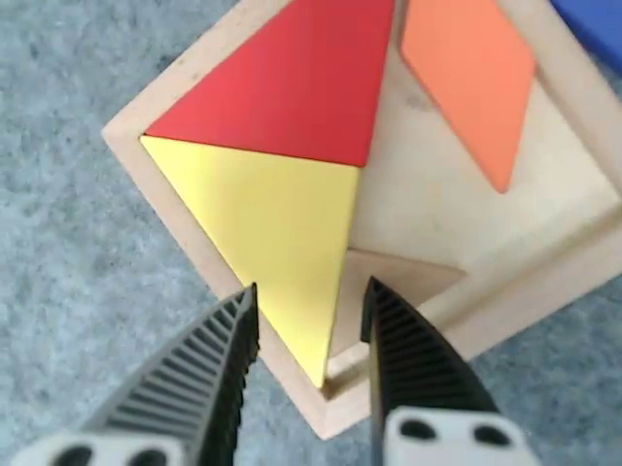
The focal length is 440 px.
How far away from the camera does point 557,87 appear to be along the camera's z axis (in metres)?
0.114

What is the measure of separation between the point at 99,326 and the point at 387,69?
0.431 ft

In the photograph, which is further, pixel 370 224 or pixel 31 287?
pixel 31 287

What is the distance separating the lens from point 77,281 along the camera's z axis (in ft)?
0.521

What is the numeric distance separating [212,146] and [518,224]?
3.63 inches

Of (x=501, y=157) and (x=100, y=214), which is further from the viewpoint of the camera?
(x=100, y=214)

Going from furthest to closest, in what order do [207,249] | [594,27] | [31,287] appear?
[31,287] > [207,249] > [594,27]

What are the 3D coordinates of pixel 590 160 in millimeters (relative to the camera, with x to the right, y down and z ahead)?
(75, -20, 118)

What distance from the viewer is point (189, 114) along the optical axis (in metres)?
0.134

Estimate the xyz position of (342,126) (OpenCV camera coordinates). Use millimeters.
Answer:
(9, -31, 125)

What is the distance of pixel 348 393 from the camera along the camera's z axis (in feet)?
0.451

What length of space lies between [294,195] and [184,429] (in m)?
0.072

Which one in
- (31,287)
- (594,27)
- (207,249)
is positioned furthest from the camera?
(31,287)

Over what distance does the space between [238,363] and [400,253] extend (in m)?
0.058

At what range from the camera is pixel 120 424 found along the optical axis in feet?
0.258

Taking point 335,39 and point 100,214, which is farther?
point 100,214

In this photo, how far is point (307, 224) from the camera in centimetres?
13.1

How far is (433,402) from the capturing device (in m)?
0.082

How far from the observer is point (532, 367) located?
5.12 inches

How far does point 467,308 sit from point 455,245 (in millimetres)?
19

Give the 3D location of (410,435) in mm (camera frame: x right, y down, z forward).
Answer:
(17, 34, 75)

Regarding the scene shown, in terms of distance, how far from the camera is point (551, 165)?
0.120 m

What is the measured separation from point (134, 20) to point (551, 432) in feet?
0.594
